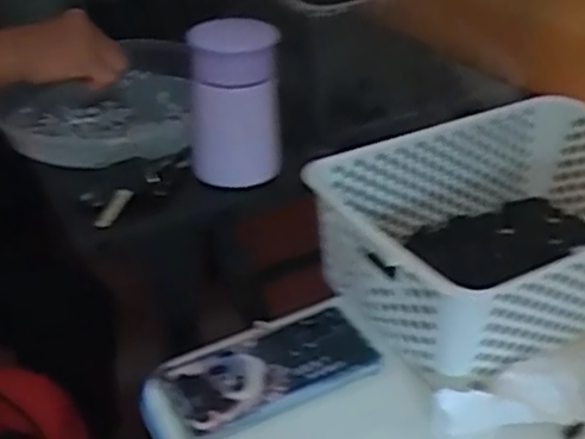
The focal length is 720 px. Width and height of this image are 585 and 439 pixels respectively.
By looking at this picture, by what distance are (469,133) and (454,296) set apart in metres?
0.273

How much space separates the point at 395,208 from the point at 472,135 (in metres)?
0.114

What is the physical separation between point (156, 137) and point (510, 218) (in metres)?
0.374

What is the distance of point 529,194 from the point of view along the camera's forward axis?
2.592 ft

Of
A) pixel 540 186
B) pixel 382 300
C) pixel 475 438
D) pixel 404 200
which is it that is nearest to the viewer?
pixel 475 438

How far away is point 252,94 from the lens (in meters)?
0.593

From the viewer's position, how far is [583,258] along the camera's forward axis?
1.696ft

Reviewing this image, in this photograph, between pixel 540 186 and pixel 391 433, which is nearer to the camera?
pixel 391 433

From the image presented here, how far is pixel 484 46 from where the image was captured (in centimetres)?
78.5

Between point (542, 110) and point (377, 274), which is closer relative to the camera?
point (377, 274)

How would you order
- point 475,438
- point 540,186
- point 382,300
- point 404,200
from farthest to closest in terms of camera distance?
point 540,186 > point 404,200 > point 382,300 > point 475,438

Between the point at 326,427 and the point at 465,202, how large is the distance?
28.7cm

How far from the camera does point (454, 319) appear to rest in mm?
505

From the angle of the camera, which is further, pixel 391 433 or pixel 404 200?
pixel 404 200

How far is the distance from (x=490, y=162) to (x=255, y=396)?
1.200ft

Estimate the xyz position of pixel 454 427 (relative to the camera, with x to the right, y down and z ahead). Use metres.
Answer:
(0.112, 0.144, 0.509)

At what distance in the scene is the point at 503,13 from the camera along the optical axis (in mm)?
767

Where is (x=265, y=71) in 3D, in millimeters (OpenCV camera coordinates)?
(-22, -122, 591)

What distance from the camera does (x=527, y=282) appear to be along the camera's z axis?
50.0 centimetres

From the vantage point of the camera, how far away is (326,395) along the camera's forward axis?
559 mm

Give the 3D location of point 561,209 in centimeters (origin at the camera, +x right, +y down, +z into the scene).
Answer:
(28.3, -1.0, 77.2)

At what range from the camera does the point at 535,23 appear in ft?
2.569

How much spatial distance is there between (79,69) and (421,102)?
14.67 inches
